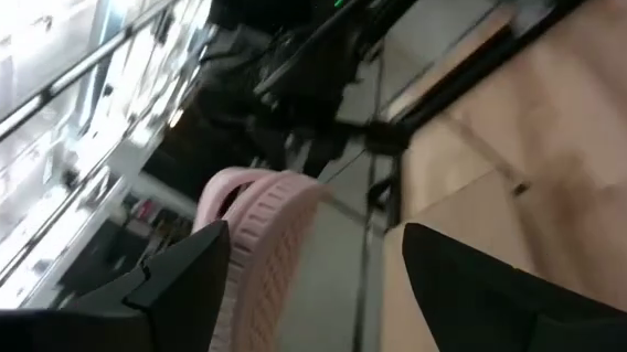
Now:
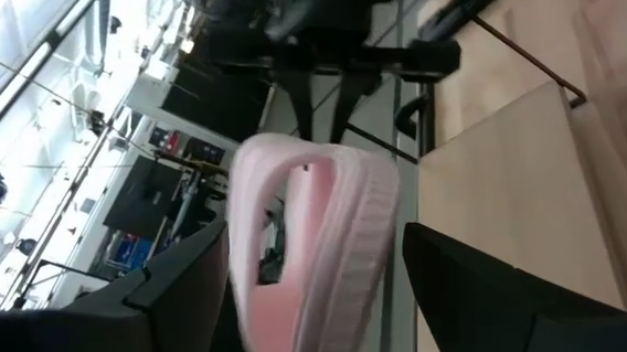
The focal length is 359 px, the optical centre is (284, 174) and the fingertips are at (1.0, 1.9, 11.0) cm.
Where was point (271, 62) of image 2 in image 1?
[254, 121]
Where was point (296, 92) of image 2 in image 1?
[274, 155]
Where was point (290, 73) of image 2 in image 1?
[270, 132]
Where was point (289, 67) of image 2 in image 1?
[270, 128]
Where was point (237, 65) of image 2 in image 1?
[226, 120]
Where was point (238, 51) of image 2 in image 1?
[232, 108]
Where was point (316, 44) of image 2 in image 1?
[293, 107]
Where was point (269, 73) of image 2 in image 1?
[252, 134]
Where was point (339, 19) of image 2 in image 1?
[316, 89]
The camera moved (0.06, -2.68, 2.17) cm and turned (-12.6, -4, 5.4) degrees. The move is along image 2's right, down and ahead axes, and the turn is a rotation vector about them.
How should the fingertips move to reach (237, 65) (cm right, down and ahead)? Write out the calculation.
In image 1: (226, 120)
Lens distortion: small
With the camera's turn undone = (226, 120) rotated by (12.6, 4, -5.4) degrees = (240, 41)
Shift in y = 41 - 65 = -24 px
Pixels from centre = 41 - 174 = -133 px
Depth = (focal length · move down - pixels from centre · move ahead) / shift = (359 · (-2.68) - (-133) · 2.17) / (-24) = (-962.12 - (-288.61)) / (-24) = -673.51 / (-24) = 28.1 cm
Right of the camera = (x - centre x) · depth / focal length = (237 - 284) · 28.1 / 359 = -3.7 cm
Down from the camera = (y - centre y) · depth / focal length = (65 - 174) · 28.1 / 359 = -8.5 cm
From the fingertips = (right, down, depth) - fingertips = (-3.7, -8.5, 28.1) - (1.0, 1.9, 11.0) = (-4.7, -10.4, 17.1) cm
Would the fingertips close on that exact spot? no
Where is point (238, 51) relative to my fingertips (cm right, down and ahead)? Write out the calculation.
In image 1: (232, 108)
Lens distortion: small
With the camera's turn undone = (232, 108) rotated by (12.6, 4, -5.4) degrees = (245, 27)
Shift in y = 27 - 51 = -24 px
Pixels from centre = 27 - 174 = -147 px
Depth = (focal length · move down - pixels from centre · move ahead) / shift = (359 · (-2.68) - (-147) · 2.17) / (-24) = (-962.12 - (-318.99)) / (-24) = -643.13 / (-24) = 26.8 cm
Right of the camera = (x - centre x) · depth / focal length = (238 - 284) · 26.8 / 359 = -3.4 cm
Down from the camera = (y - centre y) · depth / focal length = (51 - 174) · 26.8 / 359 = -9.2 cm
From the fingertips = (right, down, depth) - fingertips = (-3.4, -9.2, 26.8) - (1.0, 1.9, 11.0) = (-4.4, -11.1, 15.8) cm
Would the fingertips close on that exact spot? no
